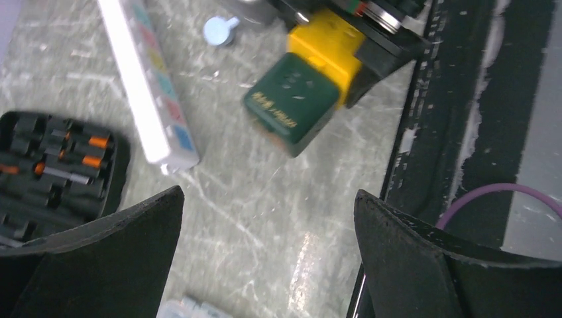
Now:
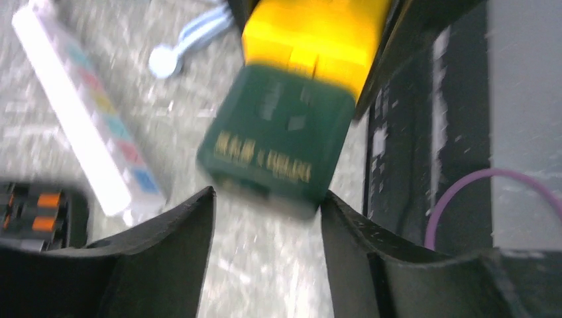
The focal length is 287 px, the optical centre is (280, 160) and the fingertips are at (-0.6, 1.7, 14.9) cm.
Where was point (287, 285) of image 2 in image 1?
[295, 256]
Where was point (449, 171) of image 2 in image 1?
[471, 179]
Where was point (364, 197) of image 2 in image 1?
[383, 189]
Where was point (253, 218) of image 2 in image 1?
[275, 190]
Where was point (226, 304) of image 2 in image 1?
[238, 261]
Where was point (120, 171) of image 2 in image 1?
[164, 125]
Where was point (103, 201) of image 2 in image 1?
[146, 149]
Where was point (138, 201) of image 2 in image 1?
[175, 154]
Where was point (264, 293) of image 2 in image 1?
[272, 258]
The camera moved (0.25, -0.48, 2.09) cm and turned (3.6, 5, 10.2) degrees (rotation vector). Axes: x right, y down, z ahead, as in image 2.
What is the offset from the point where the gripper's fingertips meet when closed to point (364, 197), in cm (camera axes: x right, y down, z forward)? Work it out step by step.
In image 1: (383, 189)
Lens distortion: small
With the camera's turn undone = (383, 189) rotated by (-3.6, -5, -10.2) degrees = (361, 190)
Shift in y = 190 − 197 = -7 px, too small to triangulate
Depth by eye ≈ 31.7 cm
Right of the camera = (x − centre x) × depth / focal length = (364 − 280) × 31.7 / 287 = 9.3 cm
Down from the camera = (y − centre y) × depth / focal length = (197 − 160) × 31.7 / 287 = 4.1 cm
Offset = (right, down, depth) − fingertips = (9.3, 4.1, 31.7) − (-0.6, 1.7, 14.9) = (9.9, 2.4, 16.8) cm
Would closing now pinch that exact spot? no
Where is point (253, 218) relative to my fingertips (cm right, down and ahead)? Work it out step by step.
In image 1: (275, 190)
Lens distortion: small
With the camera's turn undone = (275, 190) rotated by (-3.6, -5, -10.2) degrees = (257, 211)
Shift in y = 211 − 218 = -7 px, too small to triangulate
Depth by eye ≈ 33.9 cm
Right of the camera = (x − centre x) × depth / focal length = (253 − 280) × 33.9 / 287 = -3.2 cm
Down from the camera = (y − centre y) × depth / focal length = (218 − 160) × 33.9 / 287 = 6.9 cm
Offset = (right, down, depth) − fingertips = (-3.2, 6.9, 33.9) − (-0.6, 1.7, 14.9) = (-2.6, 5.2, 19.0) cm
Would closing now pinch that exact spot? no
